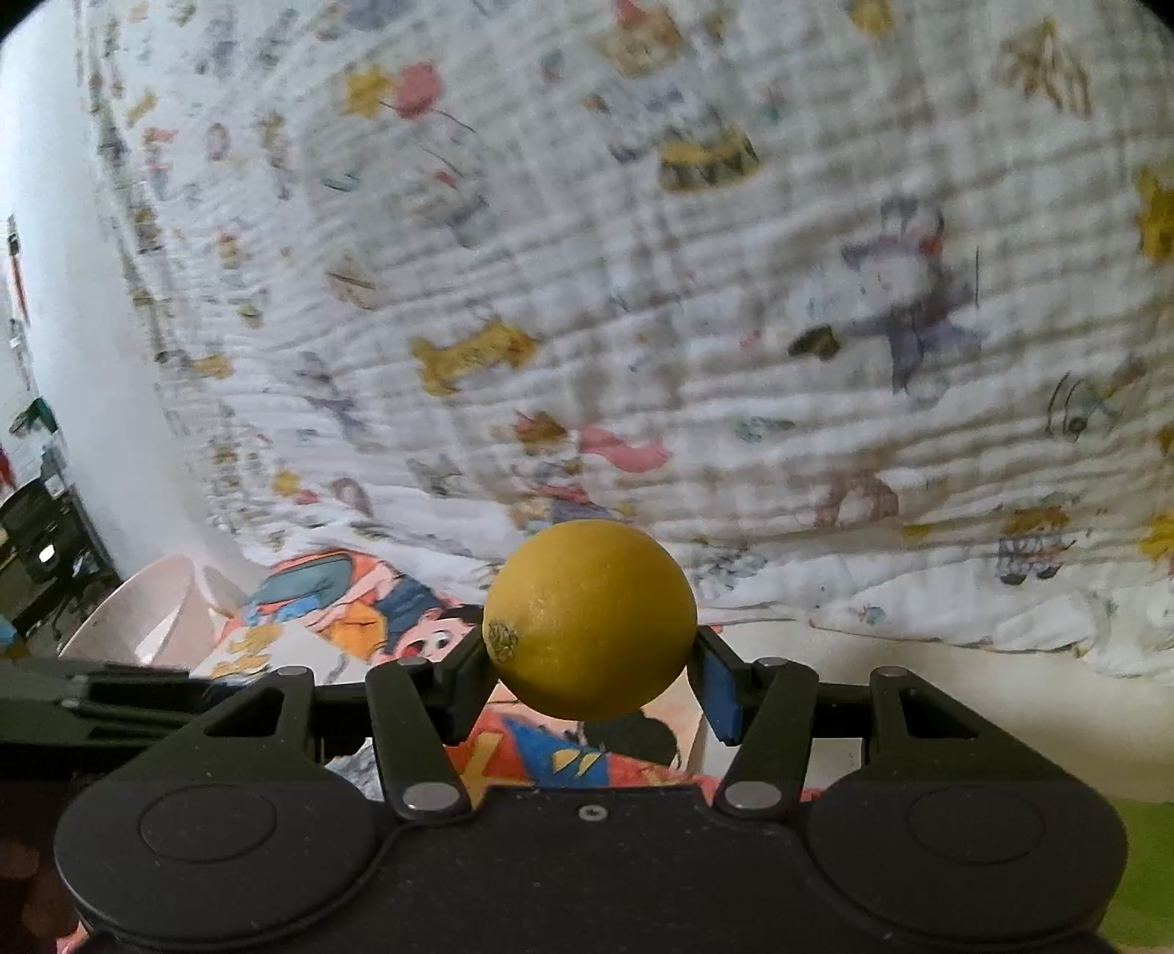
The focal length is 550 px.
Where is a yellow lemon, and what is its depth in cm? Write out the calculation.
Pixel: (588, 627)
Endpoints: (508, 688), (668, 554)
Span in pixels = sqrt((668 - 508)^2 + (688 - 554)^2) = 209 px
Actual span ≈ 4.9 cm
Distance from the camera = focal length * actual span / span in pixels = 550 * 4.9 / 209 = 12.9 cm
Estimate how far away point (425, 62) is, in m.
0.170
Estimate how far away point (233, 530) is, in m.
0.547
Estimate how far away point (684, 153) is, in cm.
15.9
